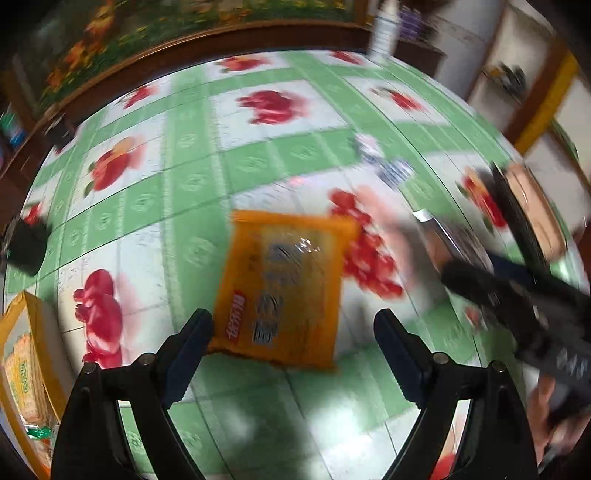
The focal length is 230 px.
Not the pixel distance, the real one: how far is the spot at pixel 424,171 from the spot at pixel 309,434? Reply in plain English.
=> distance from the spot at pixel 424,171 to the spot at pixel 309,434 is roughly 25.1 centimeters
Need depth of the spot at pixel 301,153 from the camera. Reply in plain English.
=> The spot at pixel 301,153 sits 19.6 centimeters from the camera.
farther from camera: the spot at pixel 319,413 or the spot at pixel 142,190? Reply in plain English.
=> Of the pair the spot at pixel 319,413 and the spot at pixel 142,190, the one farther out is the spot at pixel 142,190.
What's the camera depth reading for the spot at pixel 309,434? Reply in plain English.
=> The spot at pixel 309,434 is at a depth of 10.5 centimeters.
